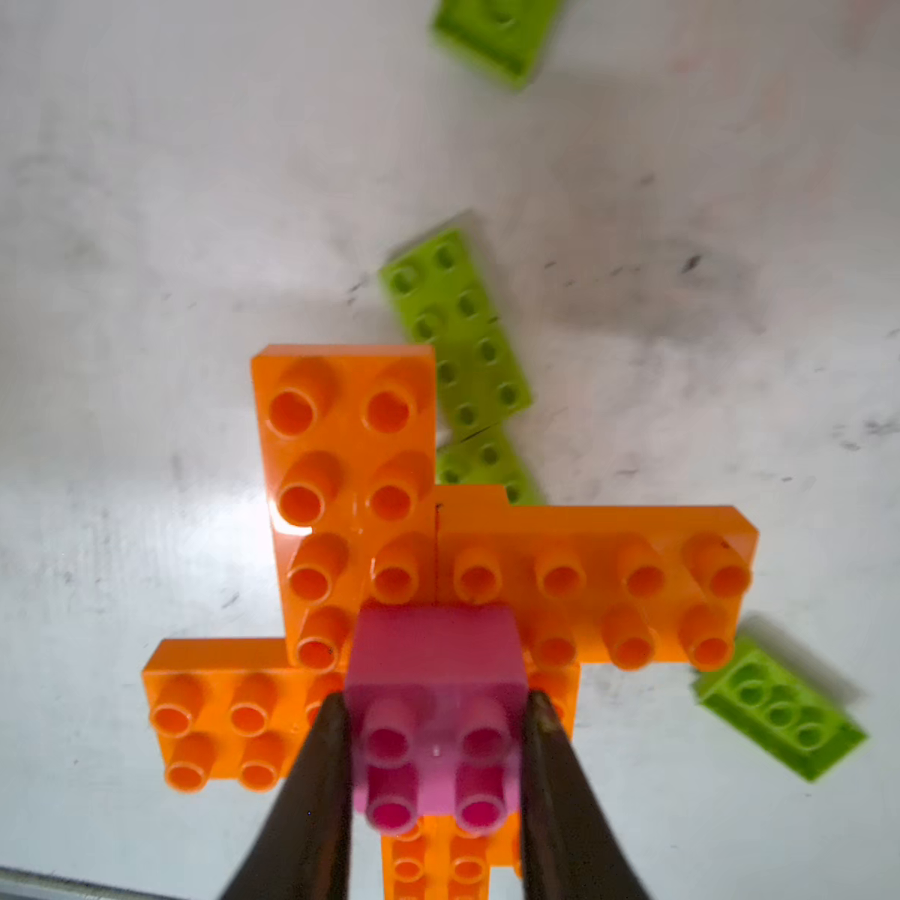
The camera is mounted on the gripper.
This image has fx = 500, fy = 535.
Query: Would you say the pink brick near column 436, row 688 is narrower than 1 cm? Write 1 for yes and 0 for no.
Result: 0
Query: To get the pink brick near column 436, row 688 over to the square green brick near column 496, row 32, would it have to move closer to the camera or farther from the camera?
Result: farther
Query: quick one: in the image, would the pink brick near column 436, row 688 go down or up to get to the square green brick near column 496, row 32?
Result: up
